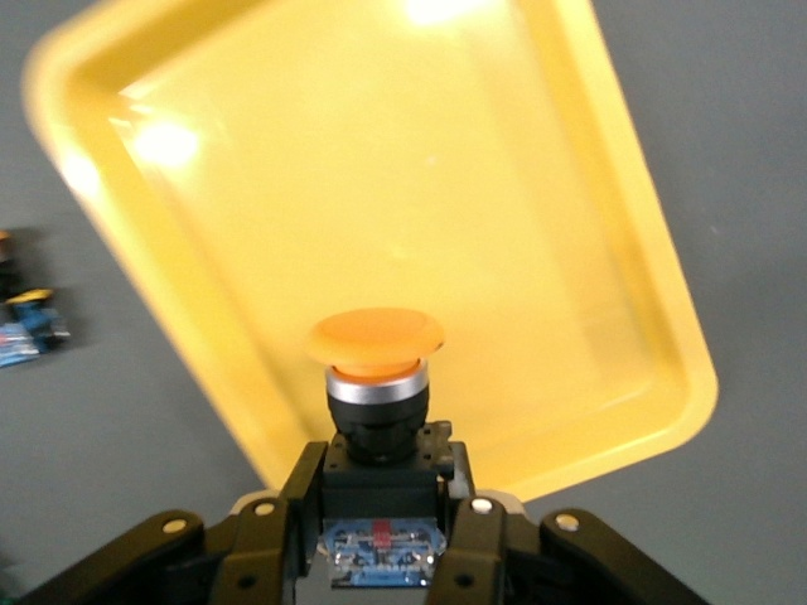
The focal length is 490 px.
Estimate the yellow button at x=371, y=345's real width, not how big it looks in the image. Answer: About 39 millimeters.
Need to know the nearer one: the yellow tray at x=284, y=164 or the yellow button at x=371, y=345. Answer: The yellow button.
